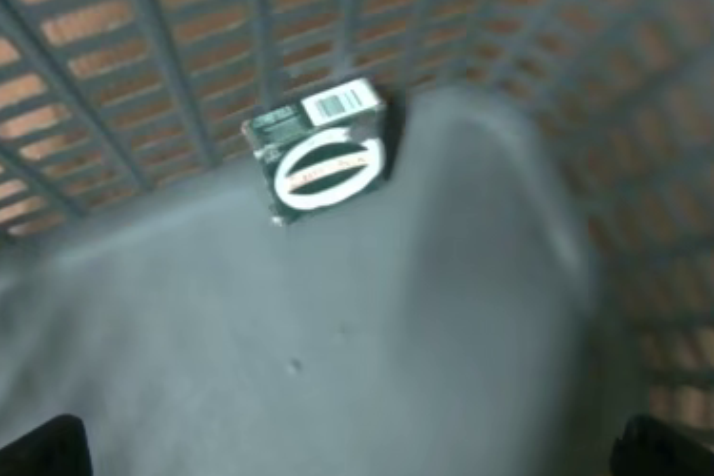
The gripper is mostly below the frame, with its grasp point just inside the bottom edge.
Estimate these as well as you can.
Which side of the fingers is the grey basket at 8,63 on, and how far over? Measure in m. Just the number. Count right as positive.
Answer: -0.103
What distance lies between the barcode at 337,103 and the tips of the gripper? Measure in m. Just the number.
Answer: 0.218
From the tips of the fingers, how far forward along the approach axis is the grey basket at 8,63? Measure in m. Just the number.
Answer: 0.120
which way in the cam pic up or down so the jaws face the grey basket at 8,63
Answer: up
